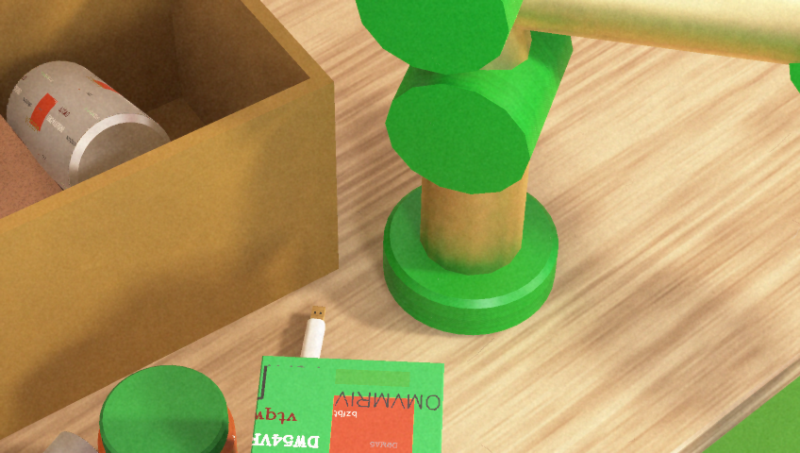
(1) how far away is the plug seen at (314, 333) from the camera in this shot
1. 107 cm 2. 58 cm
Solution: 1
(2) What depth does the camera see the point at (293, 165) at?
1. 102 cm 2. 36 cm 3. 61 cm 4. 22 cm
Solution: 1
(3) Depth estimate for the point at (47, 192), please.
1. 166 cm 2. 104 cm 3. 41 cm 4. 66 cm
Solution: 2
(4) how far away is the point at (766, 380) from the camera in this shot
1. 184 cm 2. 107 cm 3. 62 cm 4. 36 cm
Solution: 2
